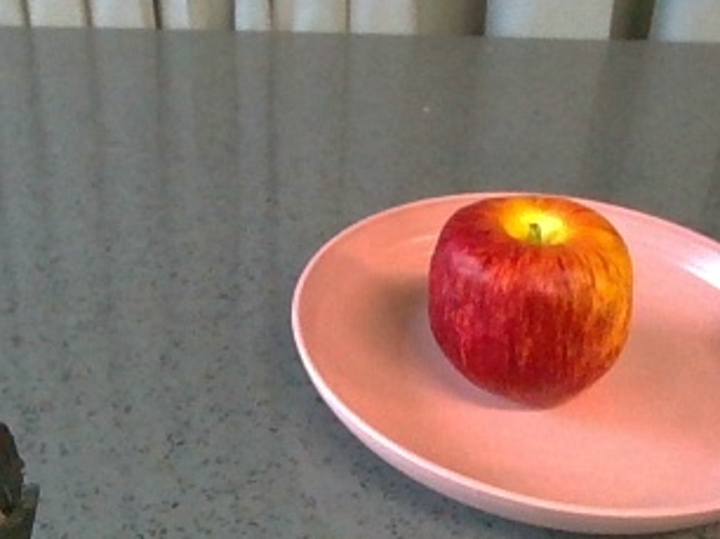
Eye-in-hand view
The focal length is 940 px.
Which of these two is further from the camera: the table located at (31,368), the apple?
table
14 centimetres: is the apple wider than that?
No.
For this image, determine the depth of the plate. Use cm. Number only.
34.0
